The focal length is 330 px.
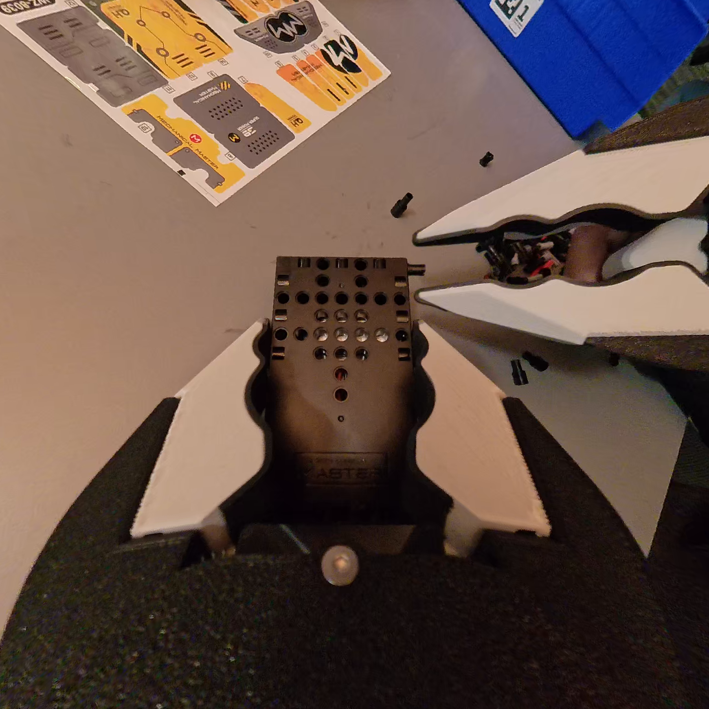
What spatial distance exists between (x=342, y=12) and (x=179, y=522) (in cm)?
34.6

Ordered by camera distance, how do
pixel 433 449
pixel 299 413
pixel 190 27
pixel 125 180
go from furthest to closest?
1. pixel 190 27
2. pixel 125 180
3. pixel 299 413
4. pixel 433 449

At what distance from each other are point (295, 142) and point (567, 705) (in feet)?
0.771

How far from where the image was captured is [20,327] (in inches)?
4.47

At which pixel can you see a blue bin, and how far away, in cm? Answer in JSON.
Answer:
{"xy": [578, 41], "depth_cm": 30.0}

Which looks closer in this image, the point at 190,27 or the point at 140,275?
the point at 140,275

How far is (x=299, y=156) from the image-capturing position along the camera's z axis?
191 mm

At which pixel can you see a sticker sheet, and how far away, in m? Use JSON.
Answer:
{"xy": [172, 79], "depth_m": 0.169}

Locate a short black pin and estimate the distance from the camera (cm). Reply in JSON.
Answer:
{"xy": [416, 268], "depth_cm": 14.4}

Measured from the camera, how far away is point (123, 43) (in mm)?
163

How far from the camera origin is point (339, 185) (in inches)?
7.80

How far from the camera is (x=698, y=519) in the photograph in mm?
239

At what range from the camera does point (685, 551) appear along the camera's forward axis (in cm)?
22.4

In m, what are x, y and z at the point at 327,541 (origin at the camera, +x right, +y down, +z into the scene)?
(-0.012, 0.079, 0.138)

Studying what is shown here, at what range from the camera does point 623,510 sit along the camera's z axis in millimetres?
220

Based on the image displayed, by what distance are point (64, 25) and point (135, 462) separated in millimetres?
219

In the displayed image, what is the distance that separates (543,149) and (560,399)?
0.245 metres

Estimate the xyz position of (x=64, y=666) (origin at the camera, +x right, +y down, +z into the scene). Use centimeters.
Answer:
(-3.9, 4.2, 4.3)

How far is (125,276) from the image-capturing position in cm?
13.3

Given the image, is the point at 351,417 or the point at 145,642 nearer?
the point at 145,642
